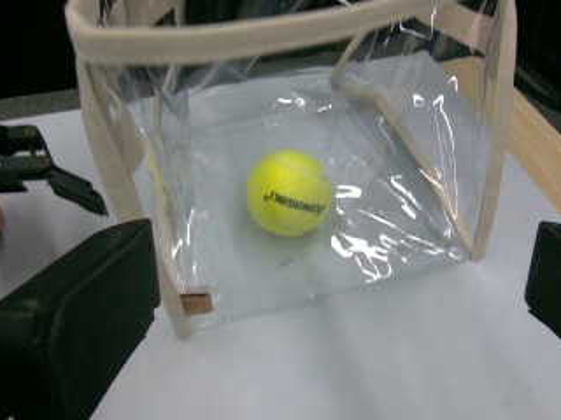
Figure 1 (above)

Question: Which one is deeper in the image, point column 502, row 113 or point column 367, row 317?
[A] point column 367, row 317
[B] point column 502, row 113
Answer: [A] point column 367, row 317

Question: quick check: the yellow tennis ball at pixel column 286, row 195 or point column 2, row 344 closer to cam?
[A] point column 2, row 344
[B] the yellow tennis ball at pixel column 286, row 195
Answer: [A] point column 2, row 344

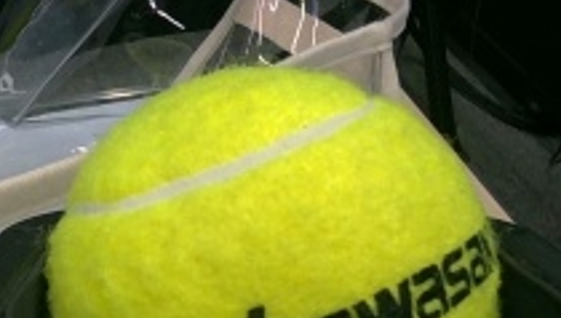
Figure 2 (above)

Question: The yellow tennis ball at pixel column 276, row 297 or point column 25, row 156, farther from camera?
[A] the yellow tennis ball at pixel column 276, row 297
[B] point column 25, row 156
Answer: [B] point column 25, row 156

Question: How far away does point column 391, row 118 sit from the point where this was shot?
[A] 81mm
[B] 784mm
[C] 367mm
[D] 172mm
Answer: [A] 81mm

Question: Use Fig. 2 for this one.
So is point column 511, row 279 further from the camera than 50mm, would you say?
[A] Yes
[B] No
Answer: [A] Yes

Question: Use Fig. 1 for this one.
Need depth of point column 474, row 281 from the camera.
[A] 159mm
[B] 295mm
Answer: [B] 295mm

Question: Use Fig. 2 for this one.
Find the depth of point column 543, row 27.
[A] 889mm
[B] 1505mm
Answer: [B] 1505mm

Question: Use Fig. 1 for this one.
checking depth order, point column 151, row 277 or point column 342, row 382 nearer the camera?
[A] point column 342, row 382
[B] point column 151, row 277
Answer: [B] point column 151, row 277

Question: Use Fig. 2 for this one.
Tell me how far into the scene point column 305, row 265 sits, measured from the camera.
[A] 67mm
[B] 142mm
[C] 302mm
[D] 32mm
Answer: [A] 67mm

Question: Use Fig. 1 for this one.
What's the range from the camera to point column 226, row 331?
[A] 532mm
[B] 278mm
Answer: [B] 278mm

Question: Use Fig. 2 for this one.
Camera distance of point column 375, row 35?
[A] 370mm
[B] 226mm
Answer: [B] 226mm

